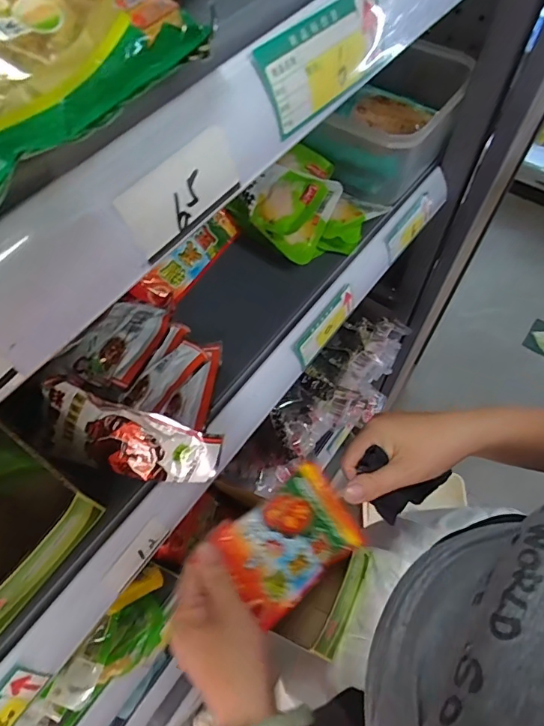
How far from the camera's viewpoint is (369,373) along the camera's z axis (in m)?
0.708

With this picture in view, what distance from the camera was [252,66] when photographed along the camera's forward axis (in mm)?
193

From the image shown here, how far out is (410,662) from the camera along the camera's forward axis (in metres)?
0.342

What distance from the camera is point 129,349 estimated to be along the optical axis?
1.136 feet

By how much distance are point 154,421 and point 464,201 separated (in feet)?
2.549

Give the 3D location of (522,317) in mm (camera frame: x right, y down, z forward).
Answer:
(1094, -198, 2036)

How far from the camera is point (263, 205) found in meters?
0.455

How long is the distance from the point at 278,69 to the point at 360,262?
292mm

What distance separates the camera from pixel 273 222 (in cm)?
44.6

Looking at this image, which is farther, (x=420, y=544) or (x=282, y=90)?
(x=420, y=544)

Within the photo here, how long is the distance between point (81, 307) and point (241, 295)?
12.04 inches

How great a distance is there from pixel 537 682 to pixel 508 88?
684 mm

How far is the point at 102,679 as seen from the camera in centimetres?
52.5

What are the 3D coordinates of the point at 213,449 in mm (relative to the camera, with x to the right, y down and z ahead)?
(-42, 62, 335)

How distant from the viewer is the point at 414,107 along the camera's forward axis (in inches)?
21.12

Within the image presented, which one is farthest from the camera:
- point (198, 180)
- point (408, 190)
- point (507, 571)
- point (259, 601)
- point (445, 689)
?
point (408, 190)

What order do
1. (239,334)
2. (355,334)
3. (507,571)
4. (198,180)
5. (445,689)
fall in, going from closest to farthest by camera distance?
(198,180), (445,689), (507,571), (239,334), (355,334)

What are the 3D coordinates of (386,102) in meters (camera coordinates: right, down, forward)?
(0.133, -0.304, 0.545)

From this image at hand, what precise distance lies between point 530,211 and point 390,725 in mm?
2351

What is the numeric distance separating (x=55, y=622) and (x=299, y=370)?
27.6 centimetres

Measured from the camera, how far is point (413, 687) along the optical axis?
12.95 inches

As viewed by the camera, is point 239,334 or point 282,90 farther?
point 239,334

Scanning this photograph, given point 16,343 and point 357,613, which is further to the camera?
point 357,613
